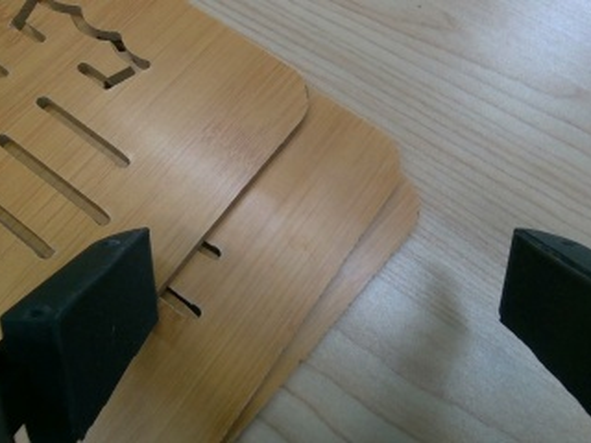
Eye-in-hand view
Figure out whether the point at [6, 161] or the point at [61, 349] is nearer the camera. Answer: The point at [61, 349].
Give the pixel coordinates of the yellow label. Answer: I can't answer that: there isn't a yellow label in the photo.
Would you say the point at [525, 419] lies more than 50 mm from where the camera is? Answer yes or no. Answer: Yes.
